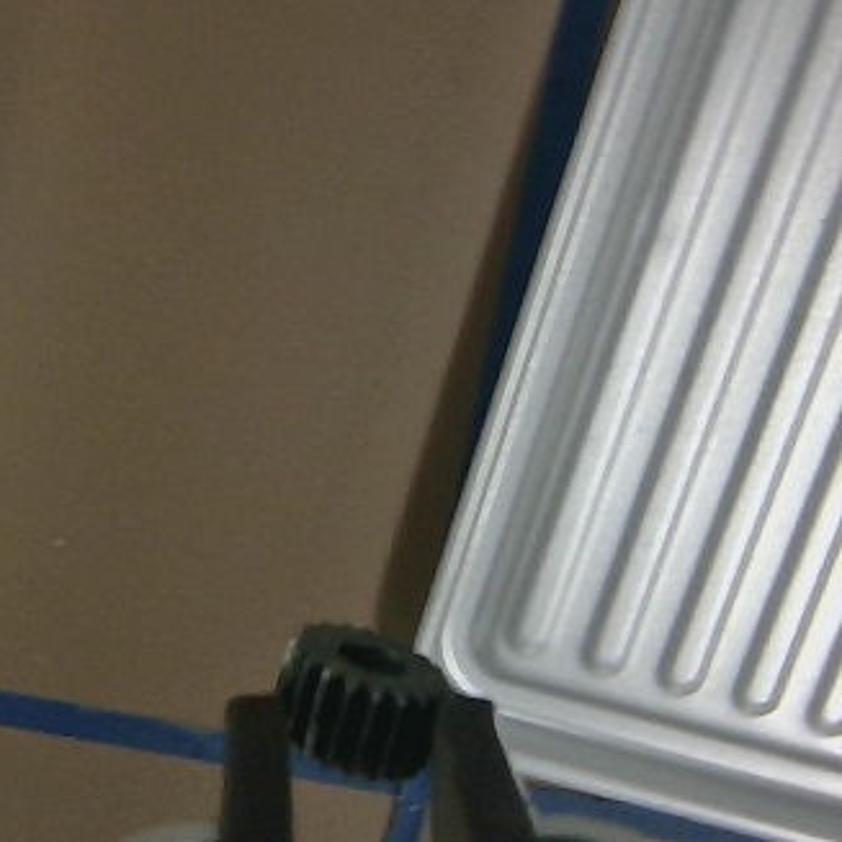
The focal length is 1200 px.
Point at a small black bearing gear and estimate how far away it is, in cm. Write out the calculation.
Location: (364, 704)
Edge pixels: (280, 677), (433, 730)
Apparent size = sqrt((433 - 280)**2 + (730 - 677)**2) = 162 px
Real size ~ 2.0 cm
Distance from the camera = focal length * real size / apparent size = 1200 * 2.0 / 162 = 14.8 cm
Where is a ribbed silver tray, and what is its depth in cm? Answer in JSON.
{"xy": [781, 369], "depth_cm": 28.1}
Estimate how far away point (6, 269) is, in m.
0.28
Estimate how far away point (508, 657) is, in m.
0.30
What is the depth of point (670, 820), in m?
0.31
